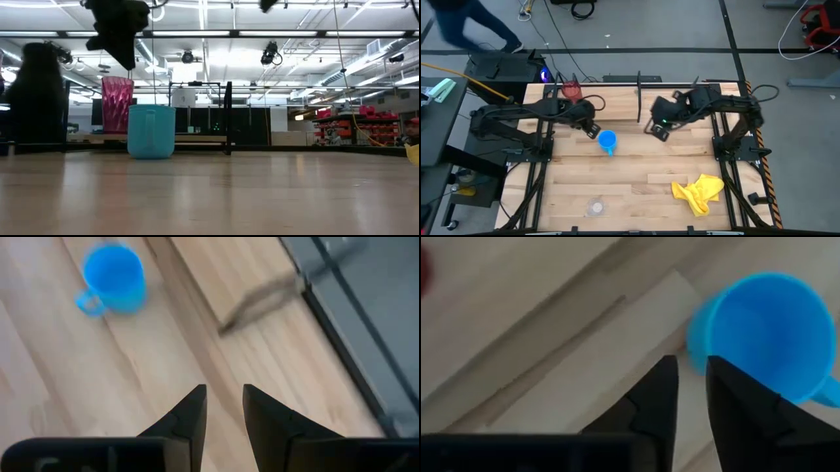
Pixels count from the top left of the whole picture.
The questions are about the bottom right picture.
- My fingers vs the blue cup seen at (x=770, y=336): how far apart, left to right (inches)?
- 3.0 inches to the right
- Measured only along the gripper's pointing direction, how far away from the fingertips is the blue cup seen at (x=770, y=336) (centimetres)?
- Roughly 15.8 centimetres
